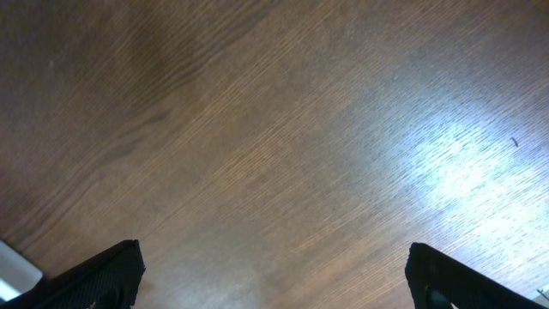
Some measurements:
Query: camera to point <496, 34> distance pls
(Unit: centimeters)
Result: 21.7 centimeters
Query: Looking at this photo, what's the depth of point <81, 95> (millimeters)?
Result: 251 millimeters
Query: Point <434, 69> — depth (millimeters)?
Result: 228 millimeters
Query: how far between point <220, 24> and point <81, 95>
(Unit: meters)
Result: 0.144 meters
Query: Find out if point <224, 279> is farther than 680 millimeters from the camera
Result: nope
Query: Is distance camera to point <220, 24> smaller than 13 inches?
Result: yep
